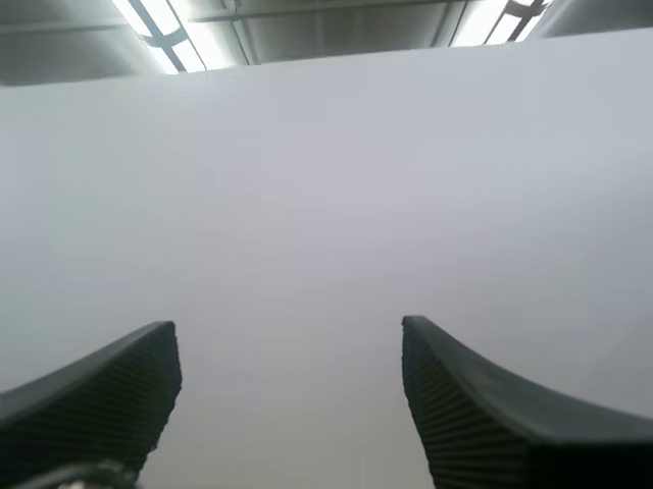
Q: Is the spot at (274, 194) more than 70 cm from where the picture was taken? Answer in JSON.
A: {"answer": false}
Q: Is the spot at (463, 215) less than 130 cm away from where the picture was taken? Answer in JSON.
A: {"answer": true}
Q: What's the z-distance of the spot at (127, 318) from the camera? (Unit: cm) Round it. Answer in JSON.
A: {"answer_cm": 51}
Q: If you measured straight from the spot at (127, 318) to the spot at (626, 164) with a ruler, what would you get? (Unit: cm) Round it. Answer in JSON.
A: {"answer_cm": 68}
Q: I want to know how far the spot at (626, 164) is from the camera. (Unit: cm) Round it. Answer in JSON.
A: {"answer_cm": 52}
Q: What is the distance between the camera and the spot at (156, 94)? (Unit: cm) Round it. Answer in JSON.
A: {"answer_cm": 54}
Q: Depth estimate for the spot at (419, 188), please. (Unit: cm) Round it. Answer in JSON.
A: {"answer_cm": 52}
